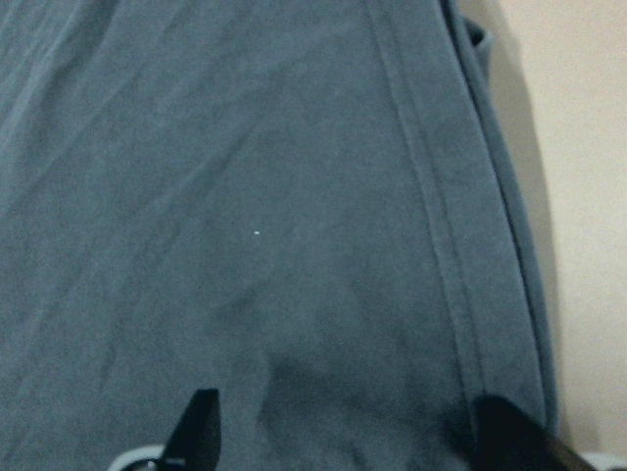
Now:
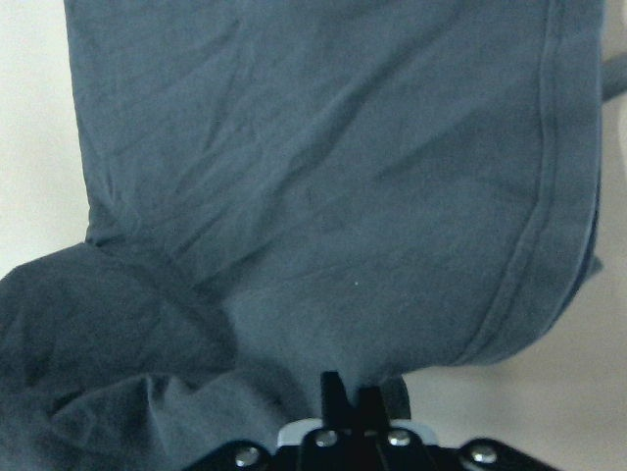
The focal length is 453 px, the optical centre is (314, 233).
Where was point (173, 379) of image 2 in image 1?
out of view
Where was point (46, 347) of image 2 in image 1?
out of view
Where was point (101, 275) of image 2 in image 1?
out of view
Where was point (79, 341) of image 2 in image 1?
out of view
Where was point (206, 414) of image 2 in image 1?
out of view
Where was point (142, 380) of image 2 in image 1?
out of view
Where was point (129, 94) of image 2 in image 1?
out of view
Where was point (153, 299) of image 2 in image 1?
out of view
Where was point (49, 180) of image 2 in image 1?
out of view
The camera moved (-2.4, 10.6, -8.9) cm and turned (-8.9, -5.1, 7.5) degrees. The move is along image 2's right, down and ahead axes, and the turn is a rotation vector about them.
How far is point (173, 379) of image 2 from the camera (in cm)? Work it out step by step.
Same point in image 1: out of view, so can't triangulate
Depth by eye ~ 23.2 cm
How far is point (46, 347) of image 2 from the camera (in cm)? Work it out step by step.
Same point in image 1: out of view, so can't triangulate
Depth by eye ~ 27.7 cm
